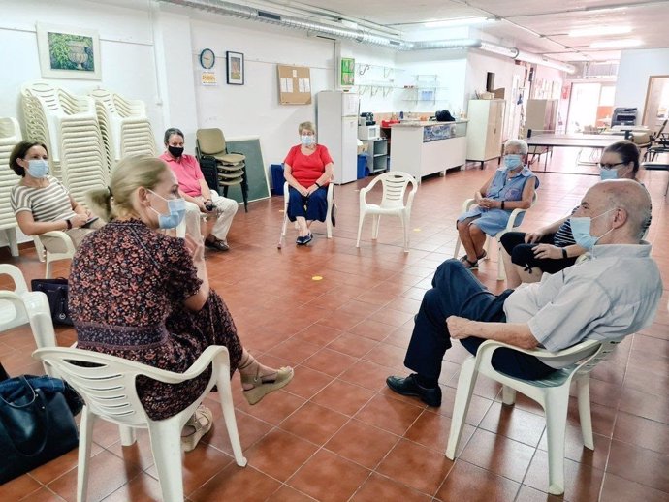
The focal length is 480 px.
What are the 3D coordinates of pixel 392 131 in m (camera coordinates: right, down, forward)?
(1.05, -2.17, 8.80)

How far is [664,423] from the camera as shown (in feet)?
7.09

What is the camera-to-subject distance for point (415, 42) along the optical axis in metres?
9.88

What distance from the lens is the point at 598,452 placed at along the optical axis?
1980 millimetres

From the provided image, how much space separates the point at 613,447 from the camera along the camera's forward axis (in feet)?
6.58

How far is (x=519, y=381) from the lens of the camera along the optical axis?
71.4 inches

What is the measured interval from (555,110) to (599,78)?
212 inches

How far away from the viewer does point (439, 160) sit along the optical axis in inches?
365

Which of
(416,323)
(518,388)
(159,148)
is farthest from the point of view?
(159,148)

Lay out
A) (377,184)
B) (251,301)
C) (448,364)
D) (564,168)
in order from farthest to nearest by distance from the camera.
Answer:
1. (564,168)
2. (377,184)
3. (251,301)
4. (448,364)

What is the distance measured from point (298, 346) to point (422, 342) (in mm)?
887

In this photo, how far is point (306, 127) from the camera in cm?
487

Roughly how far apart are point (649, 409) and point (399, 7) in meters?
7.03

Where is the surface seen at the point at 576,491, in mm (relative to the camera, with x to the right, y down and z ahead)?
(890, 886, 1782)

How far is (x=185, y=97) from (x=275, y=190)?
2.11 metres

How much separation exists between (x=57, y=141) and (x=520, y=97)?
12.8m

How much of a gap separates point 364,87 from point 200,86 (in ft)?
13.5

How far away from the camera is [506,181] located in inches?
155

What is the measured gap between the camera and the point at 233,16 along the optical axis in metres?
6.45

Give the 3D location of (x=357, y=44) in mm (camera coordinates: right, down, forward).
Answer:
(426, -3871, 9062)

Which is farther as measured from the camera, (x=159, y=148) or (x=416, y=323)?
(x=159, y=148)

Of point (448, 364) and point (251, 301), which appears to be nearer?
point (448, 364)

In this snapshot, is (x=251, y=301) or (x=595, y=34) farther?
(x=595, y=34)
